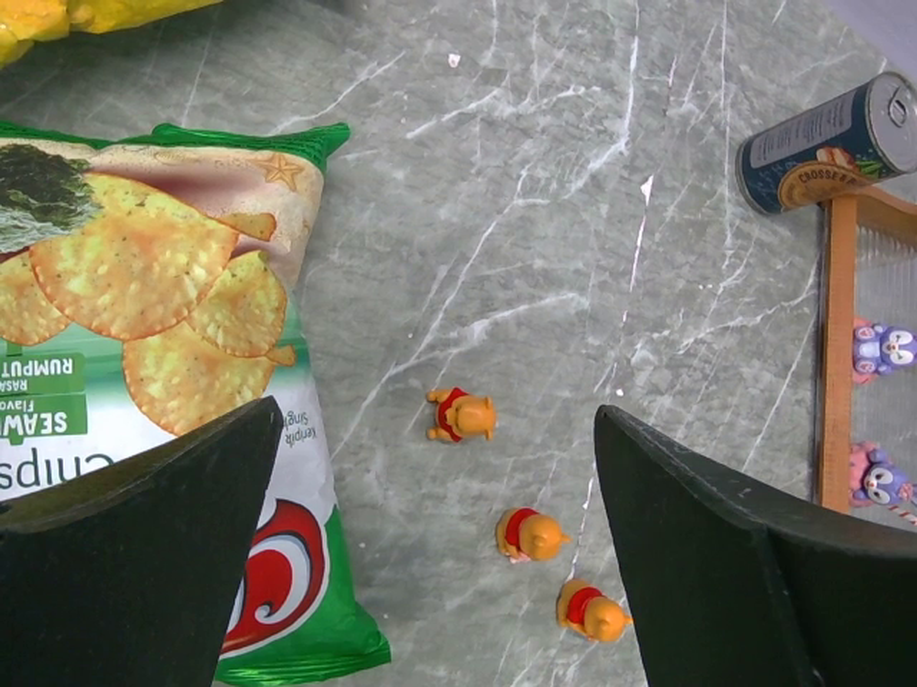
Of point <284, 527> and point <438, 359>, point <438, 359> is lower.
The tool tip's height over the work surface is 7.2 inches.
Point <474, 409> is 1.8 inches above the work surface.
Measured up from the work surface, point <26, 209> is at 3.1 inches.
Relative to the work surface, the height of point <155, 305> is 3.5 inches.
